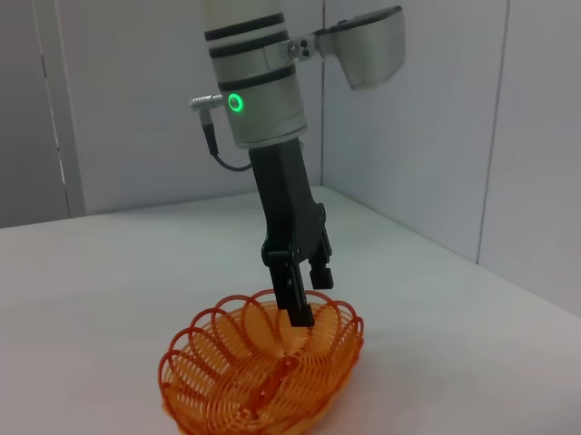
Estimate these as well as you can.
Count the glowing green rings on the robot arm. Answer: There is one glowing green ring on the robot arm.
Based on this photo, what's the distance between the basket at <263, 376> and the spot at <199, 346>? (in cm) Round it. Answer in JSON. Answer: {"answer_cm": 5}
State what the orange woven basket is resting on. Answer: The orange woven basket is resting on a white surface.
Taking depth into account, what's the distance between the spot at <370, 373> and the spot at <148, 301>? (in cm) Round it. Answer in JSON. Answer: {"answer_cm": 24}
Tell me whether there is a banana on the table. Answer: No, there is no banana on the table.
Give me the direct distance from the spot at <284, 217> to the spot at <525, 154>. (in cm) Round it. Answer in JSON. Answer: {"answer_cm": 29}
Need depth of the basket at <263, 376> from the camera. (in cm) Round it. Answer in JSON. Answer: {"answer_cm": 40}
